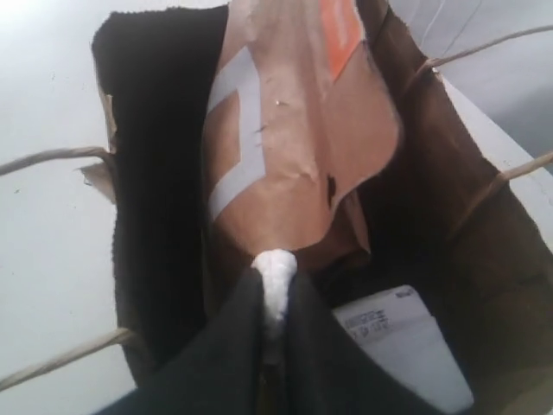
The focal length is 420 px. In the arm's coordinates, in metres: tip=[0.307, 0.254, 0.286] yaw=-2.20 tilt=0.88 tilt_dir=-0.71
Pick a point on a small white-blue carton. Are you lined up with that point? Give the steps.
Small white-blue carton: pixel (397, 341)
Where the gripper would land if it went straight down: (234, 388)
Error right in the image ≈ 0.044 m
Error up in the image ≈ -0.005 m (as if seen from straight overhead; perspective puts the point's pixel above the landing spot)
Image right, in the arm's axes = (cos(yaw), sin(yaw)) = (cos(-2.20), sin(-2.20)) = (-0.589, -0.808)
Image up, in the arm's axes = (-sin(yaw), cos(yaw)) = (0.808, -0.589)
Move = error right · image right + error up · image up = 0.044 · (-0.589, -0.808) + (-0.005) · (0.808, -0.589) = (-0.030, -0.033) m
New position = tip + move = (0.307, 0.254) + (-0.030, -0.033) = (0.277, 0.221) m
Distance to move = √((-0.030)² + (-0.033)²) = 0.045 m
Lined up (within 0.02 m)? 0.045 ≥ 0.02, so no
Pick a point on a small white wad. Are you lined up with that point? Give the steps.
Small white wad: pixel (275, 271)
Where the gripper would land if it went straight down: (234, 388)
Error right in the image ≈ -0.001 m
Error up in the image ≈ 0.004 m
Image right, in the arm's axes = (cos(yaw), sin(yaw)) = (cos(-2.20), sin(-2.20)) = (-0.589, -0.808)
Image up, in the arm's axes = (-sin(yaw), cos(yaw)) = (0.808, -0.589)
Move = error right · image right + error up · image up = -0.001 · (-0.589, -0.808) + 0.004 · (0.808, -0.589) = (0.004, -0.002) m
New position = tip + move = (0.307, 0.254) + (0.004, -0.002) = (0.311, 0.252) m
Distance to move = √(0.004² + (-0.002)²) = 0.004 m
Lined up (within 0.02 m)? 0.004 < 0.02, so yes
